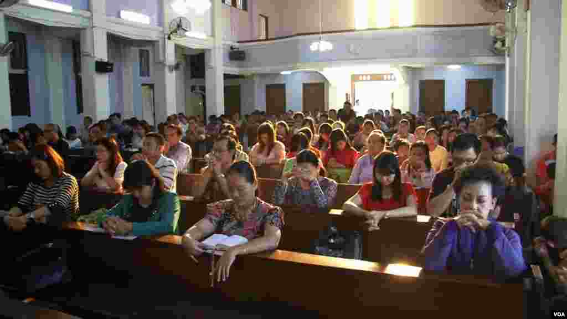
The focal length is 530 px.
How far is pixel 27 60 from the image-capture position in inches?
500

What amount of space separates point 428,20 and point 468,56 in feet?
15.8

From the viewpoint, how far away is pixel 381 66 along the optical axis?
17.1 m

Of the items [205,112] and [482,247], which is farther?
[205,112]

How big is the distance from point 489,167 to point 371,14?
64.0 feet

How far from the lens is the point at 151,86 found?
56.2ft

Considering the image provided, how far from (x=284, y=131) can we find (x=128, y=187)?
18.6ft

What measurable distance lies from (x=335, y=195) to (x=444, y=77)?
48.1 feet

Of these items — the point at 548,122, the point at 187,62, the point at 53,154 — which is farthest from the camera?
the point at 187,62

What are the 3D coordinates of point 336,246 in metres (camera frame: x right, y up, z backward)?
(0.36, -0.60, -3.66)

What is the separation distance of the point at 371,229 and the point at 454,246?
1079 millimetres

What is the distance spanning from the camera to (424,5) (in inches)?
796

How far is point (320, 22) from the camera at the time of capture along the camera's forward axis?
70.6 feet

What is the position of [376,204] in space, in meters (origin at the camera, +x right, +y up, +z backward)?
(0.70, -0.34, -4.02)

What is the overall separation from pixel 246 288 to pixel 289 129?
286 inches

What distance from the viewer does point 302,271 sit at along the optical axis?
2756 millimetres

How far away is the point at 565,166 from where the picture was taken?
4.98 m

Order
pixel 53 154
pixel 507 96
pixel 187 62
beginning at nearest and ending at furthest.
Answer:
pixel 53 154 < pixel 507 96 < pixel 187 62

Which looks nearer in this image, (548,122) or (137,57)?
(548,122)

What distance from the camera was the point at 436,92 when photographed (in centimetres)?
1855

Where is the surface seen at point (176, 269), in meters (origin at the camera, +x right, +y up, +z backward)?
(-0.64, -0.66, -3.17)

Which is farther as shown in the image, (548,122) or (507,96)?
(507,96)

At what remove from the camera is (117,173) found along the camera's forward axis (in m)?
5.44
